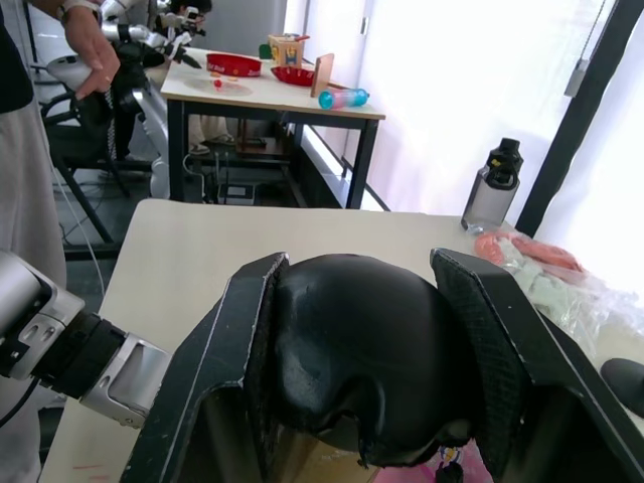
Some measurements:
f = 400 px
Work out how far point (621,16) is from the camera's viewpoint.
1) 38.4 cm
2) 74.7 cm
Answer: 2
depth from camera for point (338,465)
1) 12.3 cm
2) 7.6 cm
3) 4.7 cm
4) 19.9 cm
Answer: 2
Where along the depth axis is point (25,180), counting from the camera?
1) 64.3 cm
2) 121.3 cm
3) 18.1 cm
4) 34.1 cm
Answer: 1
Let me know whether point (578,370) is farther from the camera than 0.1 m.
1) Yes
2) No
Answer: 2
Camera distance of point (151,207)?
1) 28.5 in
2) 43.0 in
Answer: 1
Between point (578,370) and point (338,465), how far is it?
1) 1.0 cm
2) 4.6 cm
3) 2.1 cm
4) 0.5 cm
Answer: 2
